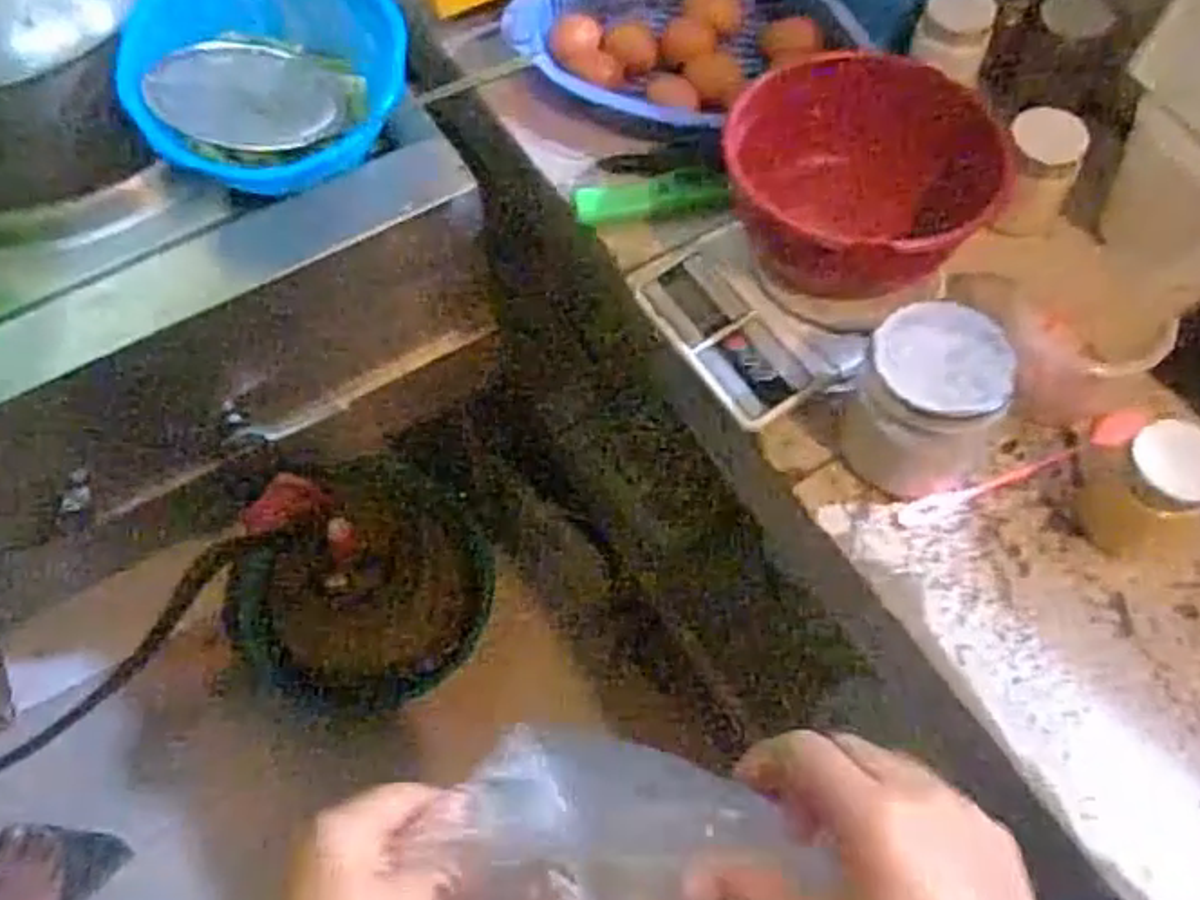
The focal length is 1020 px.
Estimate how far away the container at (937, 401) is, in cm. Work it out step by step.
Endpoints: (918, 301), (918, 499)
Real size ≈ 12.8 cm
Apparent size = 499 - 301 = 198 px
Distance = focal length · real size / apparent size = 1020 · 12.8 / 198 = 65.9 cm
